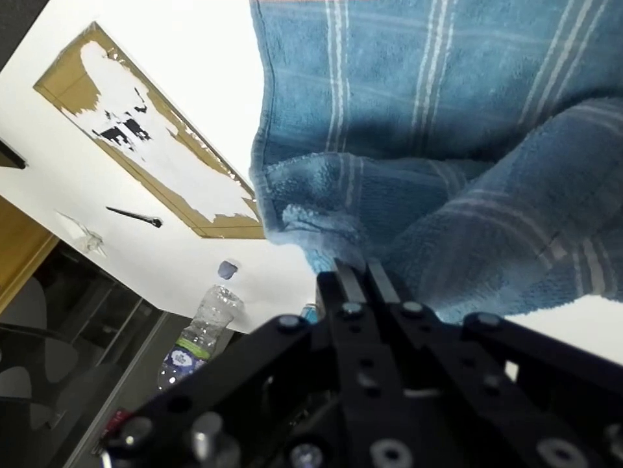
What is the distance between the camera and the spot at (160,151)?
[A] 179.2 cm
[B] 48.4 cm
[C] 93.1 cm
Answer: [B] 48.4 cm
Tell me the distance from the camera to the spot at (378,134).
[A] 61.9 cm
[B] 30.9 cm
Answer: [B] 30.9 cm
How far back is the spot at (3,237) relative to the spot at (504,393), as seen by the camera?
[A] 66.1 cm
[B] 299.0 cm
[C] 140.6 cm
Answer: [B] 299.0 cm
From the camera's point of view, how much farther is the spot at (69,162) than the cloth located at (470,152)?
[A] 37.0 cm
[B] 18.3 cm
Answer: [A] 37.0 cm
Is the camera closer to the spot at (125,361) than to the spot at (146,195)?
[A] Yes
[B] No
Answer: [B] No
